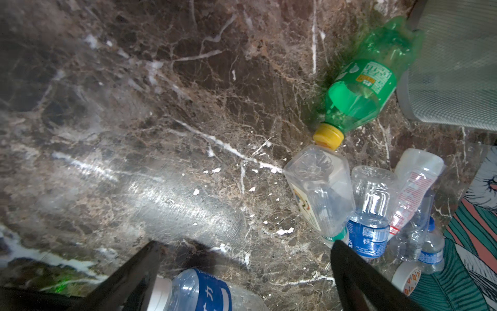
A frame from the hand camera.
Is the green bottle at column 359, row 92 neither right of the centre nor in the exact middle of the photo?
No
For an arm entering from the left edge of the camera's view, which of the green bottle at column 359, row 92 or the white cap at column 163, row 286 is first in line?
The white cap
